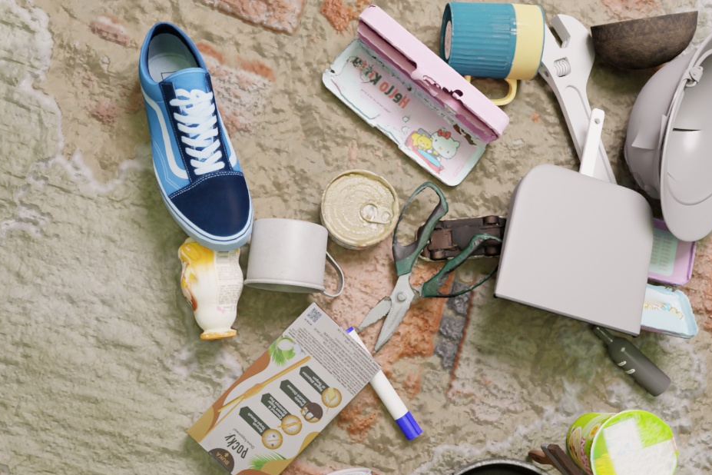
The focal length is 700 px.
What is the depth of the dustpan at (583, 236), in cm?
77.9
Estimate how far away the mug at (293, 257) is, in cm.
75.7
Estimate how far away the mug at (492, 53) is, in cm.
81.5
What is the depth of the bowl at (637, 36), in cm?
83.4
